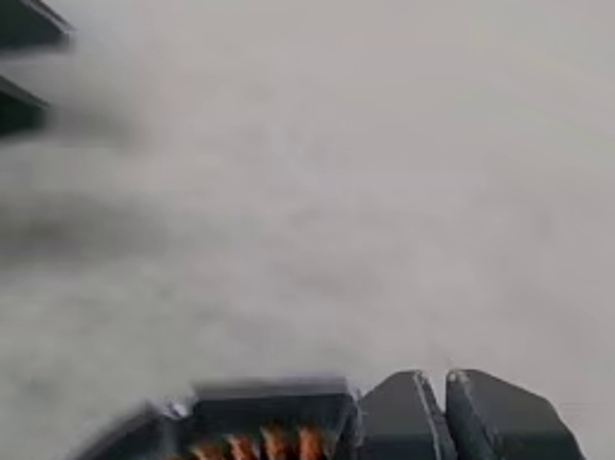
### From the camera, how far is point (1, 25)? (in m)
0.229m.

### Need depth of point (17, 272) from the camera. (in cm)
22.1cm.

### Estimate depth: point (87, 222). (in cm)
23.5cm.

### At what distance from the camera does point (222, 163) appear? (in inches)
10.1in.

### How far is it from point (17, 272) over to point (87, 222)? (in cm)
2.3cm.

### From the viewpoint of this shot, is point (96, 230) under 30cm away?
Yes.

